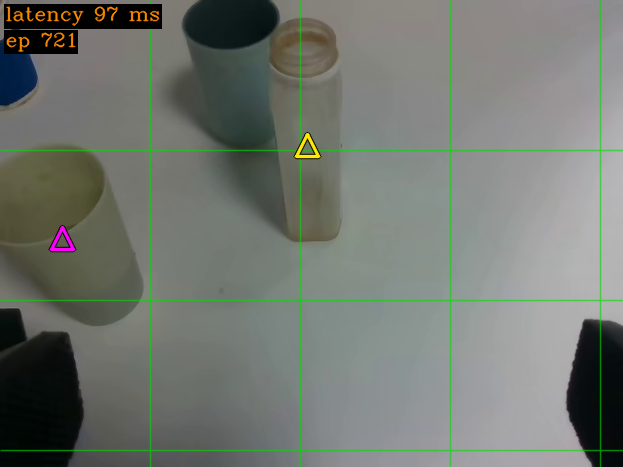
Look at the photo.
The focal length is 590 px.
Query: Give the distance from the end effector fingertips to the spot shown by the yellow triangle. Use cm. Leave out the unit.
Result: 23.3
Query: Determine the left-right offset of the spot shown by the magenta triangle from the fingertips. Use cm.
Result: left by 11.8
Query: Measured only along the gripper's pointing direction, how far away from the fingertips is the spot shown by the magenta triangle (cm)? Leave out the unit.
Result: 17.0
